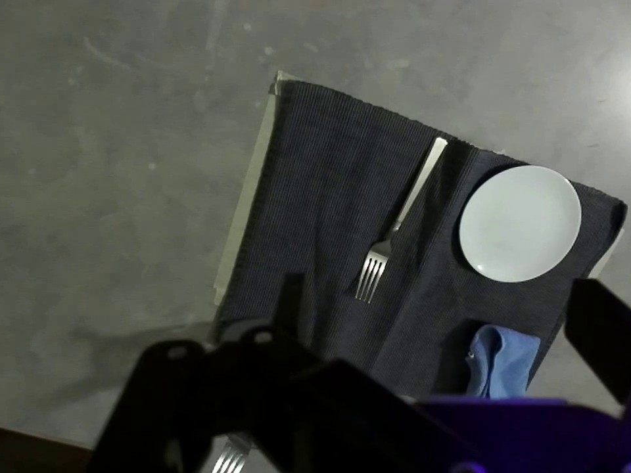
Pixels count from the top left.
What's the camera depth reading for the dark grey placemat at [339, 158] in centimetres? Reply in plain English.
The distance from the camera to the dark grey placemat at [339, 158] is 51.6 cm.
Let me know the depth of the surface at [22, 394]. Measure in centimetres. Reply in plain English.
The camera sees the surface at [22, 394] at a depth of 62.0 cm.
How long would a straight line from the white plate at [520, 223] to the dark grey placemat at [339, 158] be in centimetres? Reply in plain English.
In the real scene, the white plate at [520, 223] and the dark grey placemat at [339, 158] are separated by 22.2 cm, point to point.
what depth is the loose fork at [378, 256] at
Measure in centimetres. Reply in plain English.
Along the camera's viewing axis, the loose fork at [378, 256] is 55.3 cm out.
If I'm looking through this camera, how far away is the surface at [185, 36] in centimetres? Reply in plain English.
From the viewpoint of this photo, the surface at [185, 36] is 47.6 cm away.
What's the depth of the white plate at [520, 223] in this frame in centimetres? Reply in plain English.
Measured from the camera, the white plate at [520, 223] is 54.0 cm away.
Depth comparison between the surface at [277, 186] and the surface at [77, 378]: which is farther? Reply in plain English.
When the surface at [277, 186] and the surface at [77, 378] are compared by camera distance, the farther is the surface at [77, 378].
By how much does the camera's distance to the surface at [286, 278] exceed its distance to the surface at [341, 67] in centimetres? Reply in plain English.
From the camera, the surface at [286, 278] is more distant than the surface at [341, 67] by 7.8 cm.
